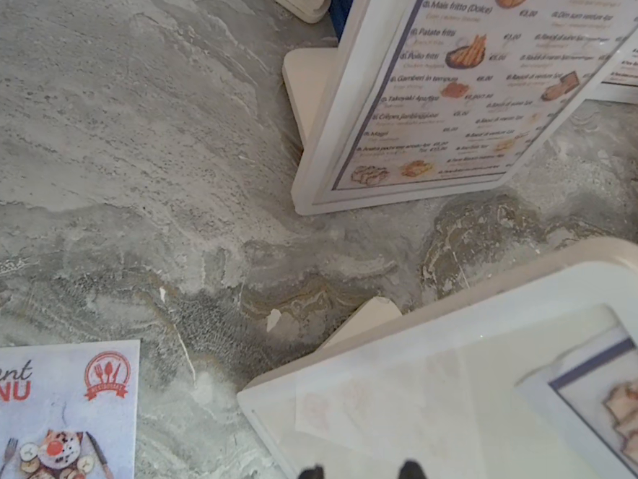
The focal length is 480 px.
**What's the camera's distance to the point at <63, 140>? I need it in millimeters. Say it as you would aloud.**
two hundred seventy-two millimetres

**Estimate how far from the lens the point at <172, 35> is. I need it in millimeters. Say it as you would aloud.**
three hundred one millimetres

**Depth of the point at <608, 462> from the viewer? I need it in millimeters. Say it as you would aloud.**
ninety-eight millimetres

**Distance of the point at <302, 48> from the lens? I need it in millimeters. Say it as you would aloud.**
three hundred thirteen millimetres

